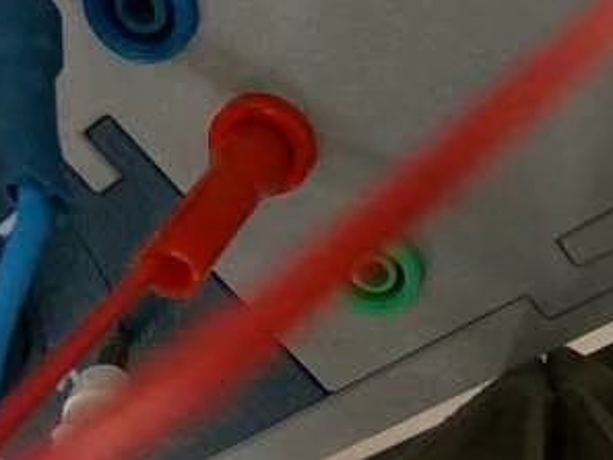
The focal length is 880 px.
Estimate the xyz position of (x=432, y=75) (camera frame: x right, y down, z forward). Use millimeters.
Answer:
(18, -22, 124)

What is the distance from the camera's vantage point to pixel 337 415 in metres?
0.162

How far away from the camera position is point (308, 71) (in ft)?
0.424

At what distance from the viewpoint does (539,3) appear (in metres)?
0.115

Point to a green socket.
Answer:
[384, 277]

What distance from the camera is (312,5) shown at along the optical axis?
4.87 inches

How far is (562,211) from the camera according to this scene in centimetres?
12.9

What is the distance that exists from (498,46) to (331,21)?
0.024 m

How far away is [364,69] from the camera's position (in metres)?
0.127

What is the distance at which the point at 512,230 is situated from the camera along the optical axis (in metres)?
0.133

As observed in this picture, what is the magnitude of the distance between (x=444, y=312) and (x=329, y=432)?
0.036 metres

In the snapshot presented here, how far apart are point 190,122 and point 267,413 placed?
0.188ft

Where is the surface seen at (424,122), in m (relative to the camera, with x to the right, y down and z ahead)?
(0.018, -0.016, 0.128)

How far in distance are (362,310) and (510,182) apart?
3.5 centimetres

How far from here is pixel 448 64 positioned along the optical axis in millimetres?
123
